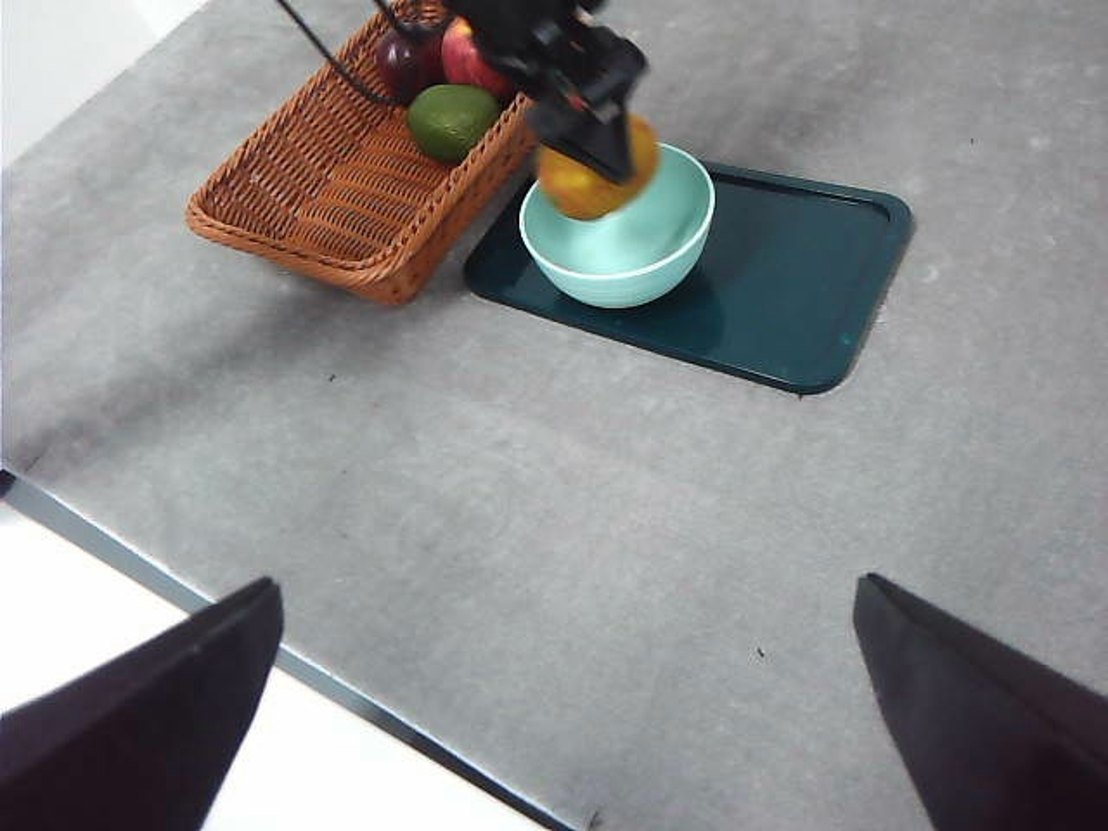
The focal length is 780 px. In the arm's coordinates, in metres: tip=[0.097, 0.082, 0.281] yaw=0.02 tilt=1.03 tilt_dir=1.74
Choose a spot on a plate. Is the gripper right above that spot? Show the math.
Plate: pixel (790, 276)
Going straight down, the gripper lands: below the picture
Error right in the picture ~ 0.083 m
Error up in the picture ~ 0.314 m
Picture right, in the arm's axes = (cos(yaw), sin(yaw)) = (cos(0.02), sin(0.02)) = (1.000, 0.020)
Picture up, in the arm's axes = (-sin(yaw), cos(yaw)) = (-0.020, 1.000)
Move = error right * picture right + error up * picture up = 0.083 * (1.000, 0.020) + 0.314 * (-0.020, 1.000) = (0.077, 0.316) m
New position = tip + move = (0.097, 0.082) + (0.077, 0.316) = (0.174, 0.398) m
Distance to move = sqrt(0.077**2 + 0.316**2) = 0.325 m
Lined up (within 0.02 m)? 0.325 >= 0.02, so no
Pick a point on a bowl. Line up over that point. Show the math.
Bowl: pixel (634, 250)
Going straight down, the gripper lands: below the picture
Error right in the picture ~ -0.012 m
Error up in the picture ~ 0.347 m
Picture right, in the arm's axes = (cos(yaw), sin(yaw)) = (cos(0.02), sin(0.02)) = (1.000, 0.020)
Picture up, in the arm's axes = (-sin(yaw), cos(yaw)) = (-0.020, 1.000)
Move = error right * picture right + error up * picture up = -0.012 * (1.000, 0.020) + 0.347 * (-0.020, 1.000) = (-0.019, 0.347) m
New position = tip + move = (0.097, 0.082) + (-0.019, 0.347) = (0.078, 0.429) m
Distance to move = sqrt((-0.019)**2 + 0.347**2) = 0.348 m
Lined up to begin with (within 0.02 m)? 0.348 >= 0.02, so no
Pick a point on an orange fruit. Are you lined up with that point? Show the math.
Orange fruit: pixel (592, 172)
Going straight down, the gripper lands: below the picture
Error right in the picture ~ -0.023 m
Error up in the picture ~ 0.321 m
Picture right, in the arm's axes = (cos(yaw), sin(yaw)) = (cos(0.02), sin(0.02)) = (1.000, 0.020)
Picture up, in the arm's axes = (-sin(yaw), cos(yaw)) = (-0.020, 1.000)
Move = error right * picture right + error up * picture up = -0.023 * (1.000, 0.020) + 0.321 * (-0.020, 1.000) = (-0.029, 0.321) m
New position = tip + move = (0.097, 0.082) + (-0.029, 0.321) = (0.068, 0.403) m
Distance to move = sqrt((-0.029)**2 + 0.321**2) = 0.322 m
Lined up (within 0.02 m)? 0.322 >= 0.02, so no
